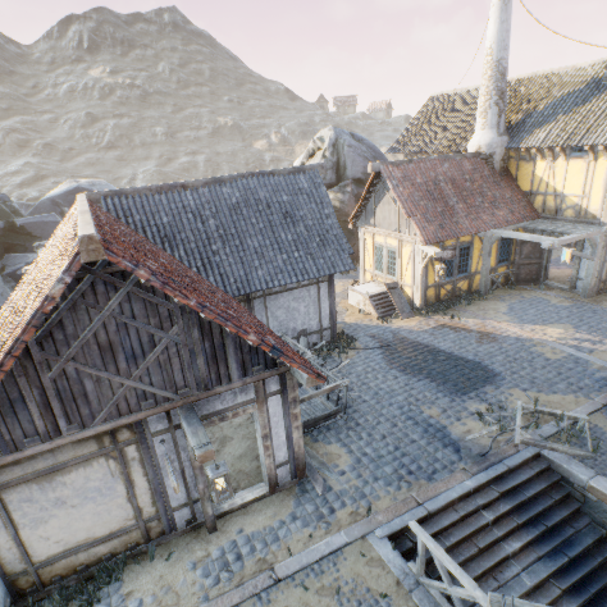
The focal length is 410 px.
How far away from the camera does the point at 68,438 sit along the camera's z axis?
19.7 feet

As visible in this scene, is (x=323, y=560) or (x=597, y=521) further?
(x=597, y=521)

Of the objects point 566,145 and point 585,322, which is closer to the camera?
point 585,322

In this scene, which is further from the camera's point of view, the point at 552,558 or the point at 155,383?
the point at 552,558

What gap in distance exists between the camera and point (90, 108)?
74.7m

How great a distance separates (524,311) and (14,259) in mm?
24692

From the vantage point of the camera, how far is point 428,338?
48.6 ft

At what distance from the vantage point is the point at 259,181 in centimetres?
1350

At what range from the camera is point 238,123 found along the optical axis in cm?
7953

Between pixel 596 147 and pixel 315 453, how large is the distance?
15480mm

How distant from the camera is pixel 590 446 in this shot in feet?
30.5

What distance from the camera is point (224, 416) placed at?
751 cm

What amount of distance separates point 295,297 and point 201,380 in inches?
286

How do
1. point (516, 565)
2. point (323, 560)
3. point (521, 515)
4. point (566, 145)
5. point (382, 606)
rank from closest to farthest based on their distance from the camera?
point (382, 606), point (323, 560), point (516, 565), point (521, 515), point (566, 145)

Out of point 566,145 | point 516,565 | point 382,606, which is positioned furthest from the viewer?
point 566,145

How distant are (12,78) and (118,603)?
101415mm

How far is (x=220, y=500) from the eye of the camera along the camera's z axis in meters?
6.04

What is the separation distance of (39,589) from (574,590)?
32.2ft

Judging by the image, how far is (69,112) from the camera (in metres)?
73.2

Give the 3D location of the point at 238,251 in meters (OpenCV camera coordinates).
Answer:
(-1.96, -1.54, 12.39)

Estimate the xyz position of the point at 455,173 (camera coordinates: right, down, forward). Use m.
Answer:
(6.47, -5.52, 17.91)

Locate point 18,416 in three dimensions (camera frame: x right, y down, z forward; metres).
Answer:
(-4.03, 1.61, 5.65)

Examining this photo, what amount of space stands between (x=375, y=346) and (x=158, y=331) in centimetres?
970
